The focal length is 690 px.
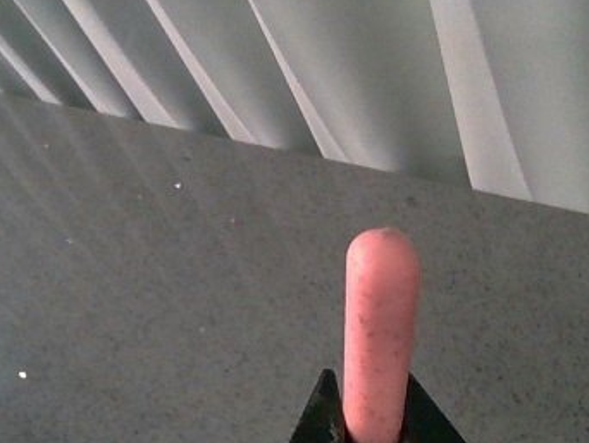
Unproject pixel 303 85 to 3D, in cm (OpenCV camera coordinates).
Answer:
(0.8, -11.3, 57.1)

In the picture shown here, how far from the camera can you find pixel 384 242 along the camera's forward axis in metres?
0.073

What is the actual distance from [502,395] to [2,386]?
431 mm

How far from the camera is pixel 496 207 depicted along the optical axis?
1.737 ft

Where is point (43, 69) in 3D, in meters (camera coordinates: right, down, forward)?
(-0.335, -0.203, 0.917)

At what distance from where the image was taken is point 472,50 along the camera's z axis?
42.7cm

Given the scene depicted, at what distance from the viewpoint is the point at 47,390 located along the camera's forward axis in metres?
0.578

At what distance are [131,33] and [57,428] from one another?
0.387 metres

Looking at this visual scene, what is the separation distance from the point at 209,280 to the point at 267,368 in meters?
0.124

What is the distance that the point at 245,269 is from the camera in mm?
592

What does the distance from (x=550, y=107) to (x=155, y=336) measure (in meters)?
0.354

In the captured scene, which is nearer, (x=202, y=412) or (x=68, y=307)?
(x=202, y=412)

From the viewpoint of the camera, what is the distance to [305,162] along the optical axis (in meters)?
0.670

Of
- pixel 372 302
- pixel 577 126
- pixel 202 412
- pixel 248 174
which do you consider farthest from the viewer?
pixel 248 174

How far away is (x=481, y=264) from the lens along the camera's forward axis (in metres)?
0.496

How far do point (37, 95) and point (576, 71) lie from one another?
0.859 meters

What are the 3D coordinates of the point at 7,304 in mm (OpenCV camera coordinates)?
(-293, 85, 695)

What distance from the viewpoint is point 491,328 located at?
1.492 feet

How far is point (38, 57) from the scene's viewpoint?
2.908 ft

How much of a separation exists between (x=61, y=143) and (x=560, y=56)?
0.704 m

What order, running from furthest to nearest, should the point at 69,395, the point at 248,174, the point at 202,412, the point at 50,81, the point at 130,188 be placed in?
the point at 50,81, the point at 130,188, the point at 248,174, the point at 69,395, the point at 202,412

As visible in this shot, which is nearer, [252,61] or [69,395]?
[69,395]
